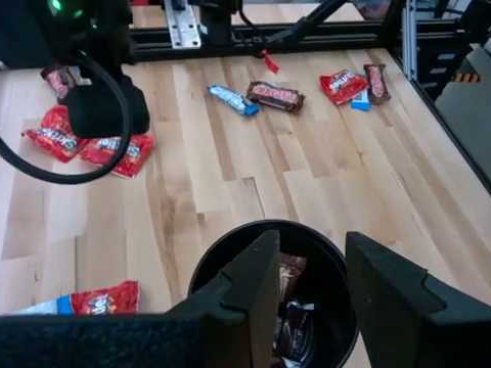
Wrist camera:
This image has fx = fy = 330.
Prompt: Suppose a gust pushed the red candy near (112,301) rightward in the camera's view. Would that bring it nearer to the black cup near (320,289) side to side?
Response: yes

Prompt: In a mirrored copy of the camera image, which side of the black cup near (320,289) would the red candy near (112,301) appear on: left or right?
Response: right

